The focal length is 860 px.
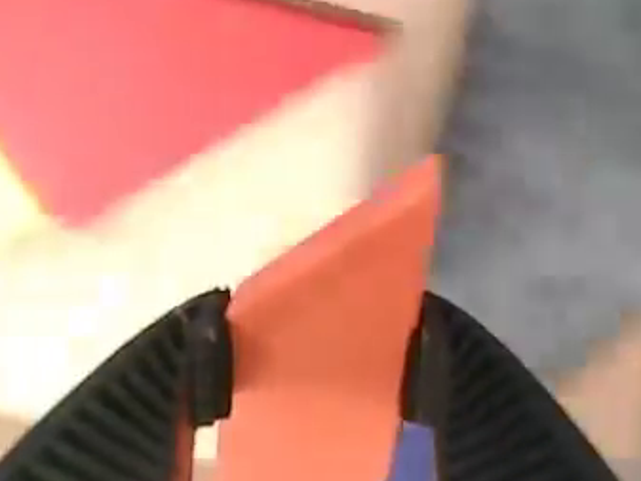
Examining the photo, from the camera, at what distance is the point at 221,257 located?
171mm

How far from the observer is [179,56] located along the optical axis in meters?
0.149

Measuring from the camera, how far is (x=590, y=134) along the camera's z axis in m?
0.162

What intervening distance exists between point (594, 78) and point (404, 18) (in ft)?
0.128

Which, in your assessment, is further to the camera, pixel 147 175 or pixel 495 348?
pixel 147 175

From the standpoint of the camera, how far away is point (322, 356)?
126 mm

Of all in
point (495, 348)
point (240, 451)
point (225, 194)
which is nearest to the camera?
point (495, 348)

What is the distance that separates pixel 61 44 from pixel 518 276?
0.098 m

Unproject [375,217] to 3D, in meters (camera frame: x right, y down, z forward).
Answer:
(0.007, -0.003, 0.115)

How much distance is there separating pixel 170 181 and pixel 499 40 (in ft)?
0.220

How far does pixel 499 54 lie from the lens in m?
0.157

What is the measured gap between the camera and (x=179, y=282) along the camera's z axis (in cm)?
17.4

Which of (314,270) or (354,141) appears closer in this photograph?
(314,270)

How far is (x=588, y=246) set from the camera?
17.1cm

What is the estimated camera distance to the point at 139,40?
0.487 ft

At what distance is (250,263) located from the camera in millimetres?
171

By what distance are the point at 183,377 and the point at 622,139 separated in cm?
9.8

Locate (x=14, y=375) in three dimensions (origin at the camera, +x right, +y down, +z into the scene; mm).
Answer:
(-64, 28, 186)

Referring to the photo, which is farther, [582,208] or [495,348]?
[582,208]

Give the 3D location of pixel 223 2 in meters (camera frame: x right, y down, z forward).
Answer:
(-0.017, -0.041, 0.146)

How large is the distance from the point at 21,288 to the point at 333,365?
7.9 centimetres

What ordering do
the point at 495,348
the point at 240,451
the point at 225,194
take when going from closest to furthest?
the point at 495,348 < the point at 240,451 < the point at 225,194
